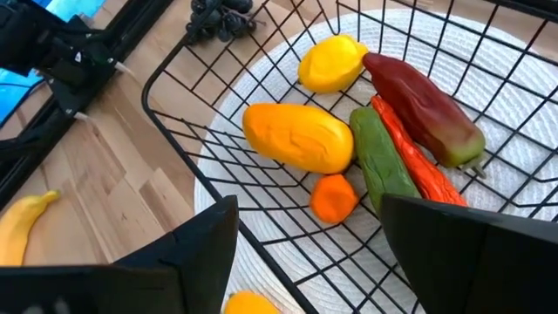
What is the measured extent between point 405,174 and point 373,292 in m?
0.103

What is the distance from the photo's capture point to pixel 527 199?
21.7 cm

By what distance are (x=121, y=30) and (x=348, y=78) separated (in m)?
0.427

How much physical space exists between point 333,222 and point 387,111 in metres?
0.111

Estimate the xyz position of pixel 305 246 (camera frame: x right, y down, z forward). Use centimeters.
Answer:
(1.9, 8.6, 27.3)

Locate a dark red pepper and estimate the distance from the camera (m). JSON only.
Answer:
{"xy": [423, 105], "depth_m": 0.236}

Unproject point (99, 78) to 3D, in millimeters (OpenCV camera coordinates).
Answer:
(-306, -130, 462)

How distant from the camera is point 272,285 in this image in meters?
0.273

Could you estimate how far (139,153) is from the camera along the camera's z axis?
1.318 feet

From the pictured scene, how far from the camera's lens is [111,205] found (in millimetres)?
392

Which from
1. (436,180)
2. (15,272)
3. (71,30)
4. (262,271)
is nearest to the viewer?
(15,272)

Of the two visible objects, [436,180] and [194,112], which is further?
[194,112]

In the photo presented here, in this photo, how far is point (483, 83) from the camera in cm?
25.2

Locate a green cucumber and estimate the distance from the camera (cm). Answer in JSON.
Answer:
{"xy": [383, 157], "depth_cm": 23.0}

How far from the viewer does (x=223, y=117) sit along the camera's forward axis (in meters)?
0.327

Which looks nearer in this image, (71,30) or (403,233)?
(403,233)

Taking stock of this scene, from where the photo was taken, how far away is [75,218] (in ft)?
1.353

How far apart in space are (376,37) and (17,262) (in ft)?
1.929

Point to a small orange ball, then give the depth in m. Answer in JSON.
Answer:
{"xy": [336, 198], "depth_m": 0.240}

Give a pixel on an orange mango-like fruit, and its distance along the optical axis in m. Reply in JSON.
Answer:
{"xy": [298, 137], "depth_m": 0.245}

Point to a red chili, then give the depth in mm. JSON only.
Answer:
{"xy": [418, 166], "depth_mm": 227}

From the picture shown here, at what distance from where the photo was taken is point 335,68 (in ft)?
0.894

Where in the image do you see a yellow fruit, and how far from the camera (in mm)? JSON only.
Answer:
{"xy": [331, 63], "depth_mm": 274}
